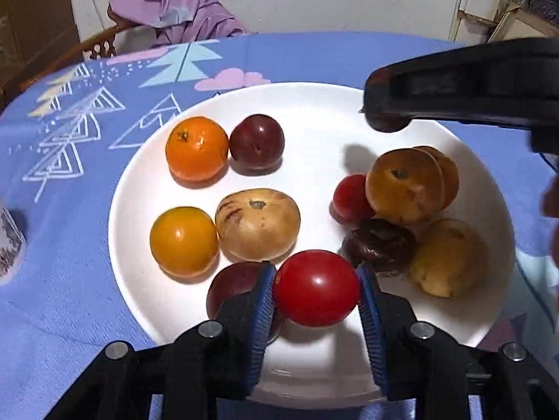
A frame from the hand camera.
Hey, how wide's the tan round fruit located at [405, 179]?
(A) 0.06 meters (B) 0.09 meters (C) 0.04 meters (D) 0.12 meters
(C) 0.04 meters

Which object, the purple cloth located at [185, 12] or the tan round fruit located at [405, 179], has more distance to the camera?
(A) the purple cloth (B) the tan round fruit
(A) the purple cloth

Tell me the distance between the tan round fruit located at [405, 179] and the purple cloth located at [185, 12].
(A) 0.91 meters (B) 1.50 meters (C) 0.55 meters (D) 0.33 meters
(A) 0.91 meters

